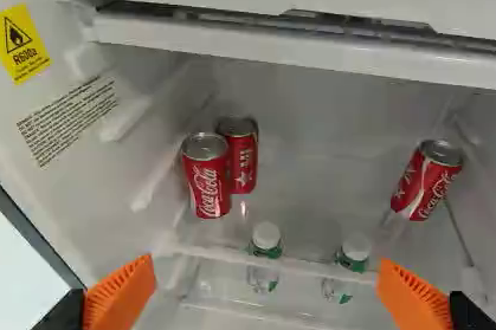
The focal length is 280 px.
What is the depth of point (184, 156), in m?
0.32
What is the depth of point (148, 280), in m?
0.17
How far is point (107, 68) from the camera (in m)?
0.22
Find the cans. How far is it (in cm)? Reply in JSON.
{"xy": [207, 189], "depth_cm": 34.3}
